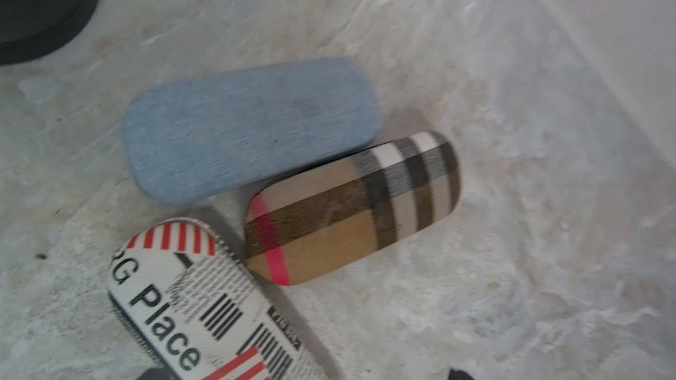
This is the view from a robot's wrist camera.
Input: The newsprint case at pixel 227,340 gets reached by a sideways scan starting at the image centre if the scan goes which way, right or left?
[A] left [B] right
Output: A
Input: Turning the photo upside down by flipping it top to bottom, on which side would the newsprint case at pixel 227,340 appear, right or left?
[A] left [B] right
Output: A
